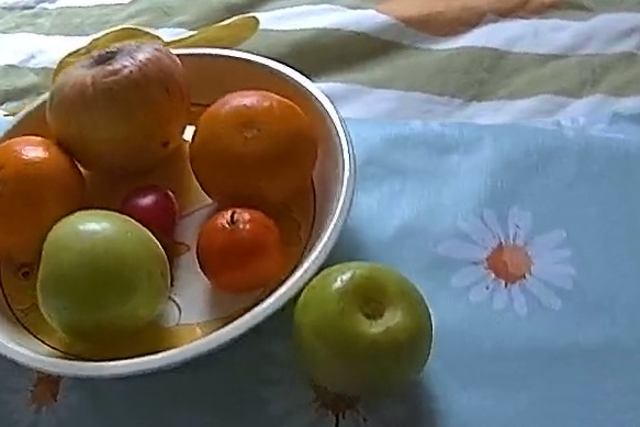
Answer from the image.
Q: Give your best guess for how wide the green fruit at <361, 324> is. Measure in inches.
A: Maybe 2.0 in.
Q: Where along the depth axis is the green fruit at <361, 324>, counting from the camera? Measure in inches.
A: Roughly 9.1 in.
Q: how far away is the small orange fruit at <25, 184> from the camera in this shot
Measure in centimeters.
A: The small orange fruit at <25, 184> sits about 28.5 cm away.
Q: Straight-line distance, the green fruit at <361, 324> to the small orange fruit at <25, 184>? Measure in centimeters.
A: I'd say 16.2 cm.
